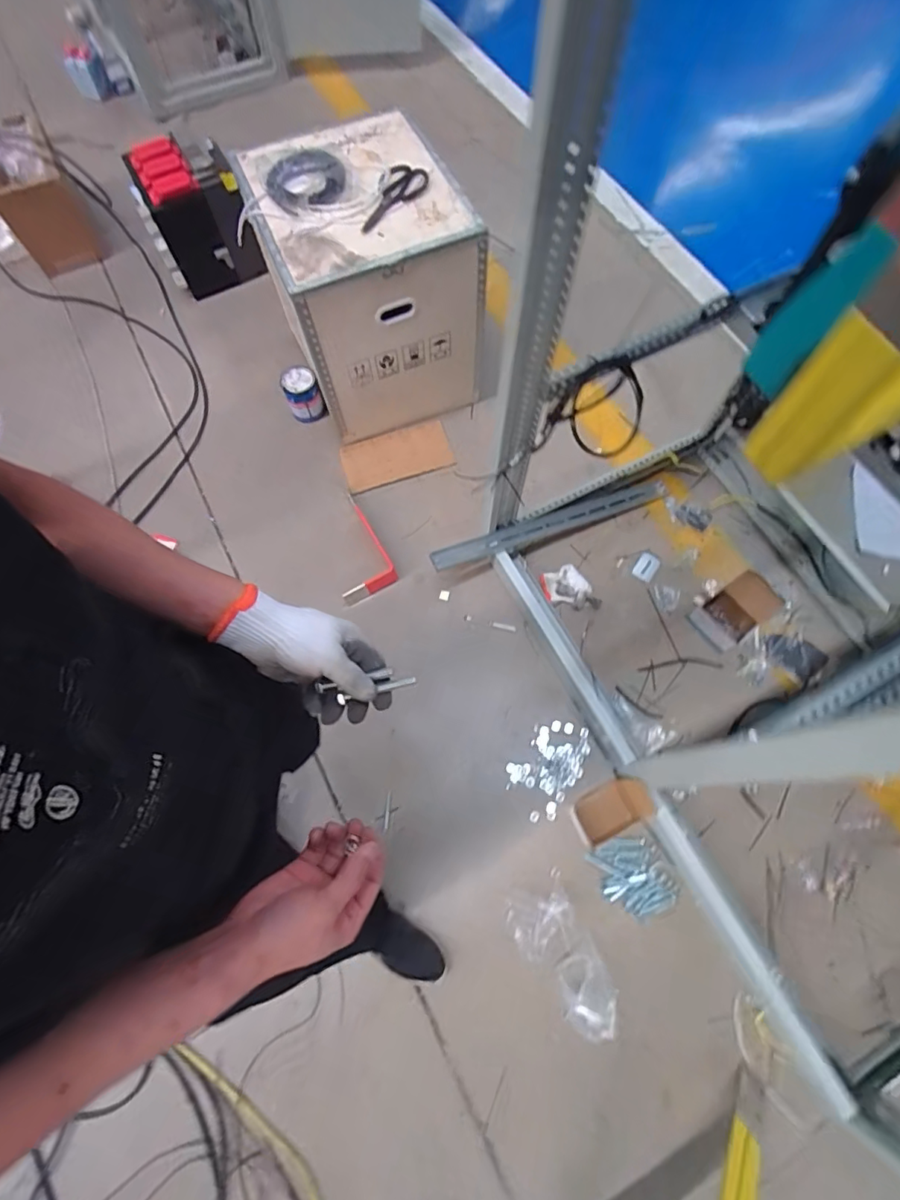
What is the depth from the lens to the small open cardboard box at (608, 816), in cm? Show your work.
Edges: (577, 828), (648, 791)
True span parallel to the image plane ~ 17.9 cm
Span in the image = sqrt((648 - 577)**2 + (828 - 791)**2) = 80 px
Focal length ~ 520 px
Depth = focal length * true span / span in the image = 520 * 17.9 / 80 = 116.3 cm
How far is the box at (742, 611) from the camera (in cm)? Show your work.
Edges: (701, 634), (770, 586)
True span parallel to the image plane ~ 21.8 cm
Span in the image = sqrt((770 - 701)**2 + (634 - 586)**2) = 84 px
Depth = focal length * true span / span in the image = 520 * 21.8 / 84 = 135.0 cm
